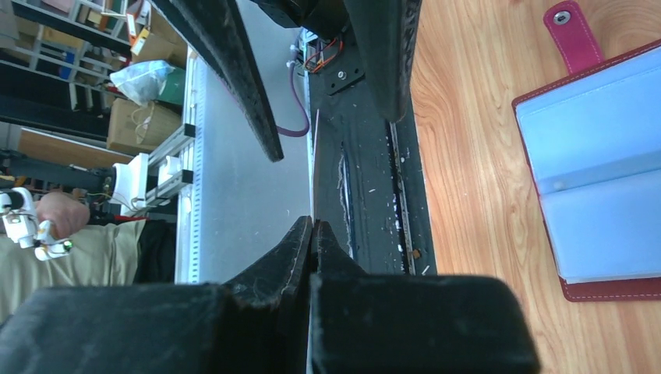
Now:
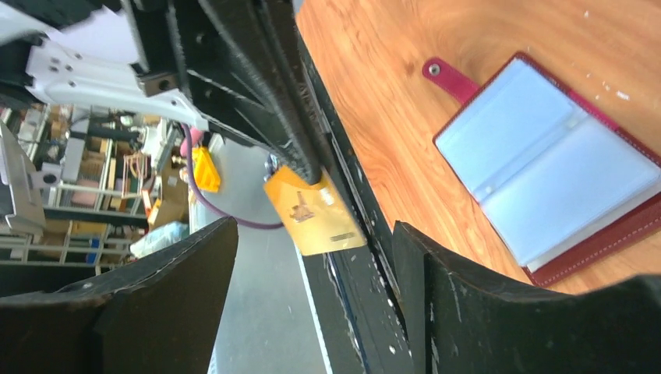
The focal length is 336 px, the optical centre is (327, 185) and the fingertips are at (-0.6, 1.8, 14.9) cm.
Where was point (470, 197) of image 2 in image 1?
[531, 183]
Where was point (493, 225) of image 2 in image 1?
[547, 224]
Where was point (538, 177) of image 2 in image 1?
[625, 196]
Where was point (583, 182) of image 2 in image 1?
out of view
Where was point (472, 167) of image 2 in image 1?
[550, 155]
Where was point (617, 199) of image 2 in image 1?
out of view
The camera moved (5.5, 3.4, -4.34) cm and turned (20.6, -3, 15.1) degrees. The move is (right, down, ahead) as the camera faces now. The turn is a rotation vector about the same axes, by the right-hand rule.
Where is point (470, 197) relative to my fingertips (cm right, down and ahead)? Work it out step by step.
Same point in image 1: (531, 183)
Lens distortion: small
Without the rotation = (531, 183) rotated by (-20.6, 3, -15.1) degrees = (572, 248)
Parallax in x = 572 - 470 = 102 px
Pixels from centre = 572 - 327 = 245 px
Depth = (focal length * move right - pixels from centre * move ahead) / parallax = (336 * 5.5 - 245 * (-4.34)) / 102 = (1848 - (-1063.3)) / 102 = 2911.3 / 102 = 28.5 cm
Right of the camera = (x - centre x) * depth / focal length = (470 - 327) * 28.5 / 336 = 12.1 cm
Down from the camera = (y - centre y) * depth / focal length = (197 - 185) * 28.5 / 336 = 1.0 cm
Offset = (right, down, depth) - fingertips = (12.1, 1.0, 28.5) - (-0.6, 1.8, 14.9) = (12.7, -0.8, 13.6) cm
Between the fingers? no
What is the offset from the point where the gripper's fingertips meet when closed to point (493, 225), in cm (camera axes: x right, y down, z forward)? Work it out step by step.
Same point in image 1: (547, 224)
Lens distortion: small
Without the rotation = (547, 224) rotated by (-20.6, 3, -15.1) degrees = (612, 288)
Parallax in x = 612 - 493 = 119 px
Pixels from centre = 612 - 327 = 285 px
Depth = (focal length * move right - pixels from centre * move ahead) / parallax = (336 * 5.5 - 285 * (-4.34)) / 119 = (1848 - (-1236.9)) / 119 = 3084.9 / 119 = 25.9 cm
Right of the camera: about 12.9 cm
Down from the camera: about 3.2 cm
Offset = (right, down, depth) - fingertips = (12.9, 3.2, 25.9) - (-0.6, 1.8, 14.9) = (13.5, 1.4, 11.0) cm
Between the fingers? no
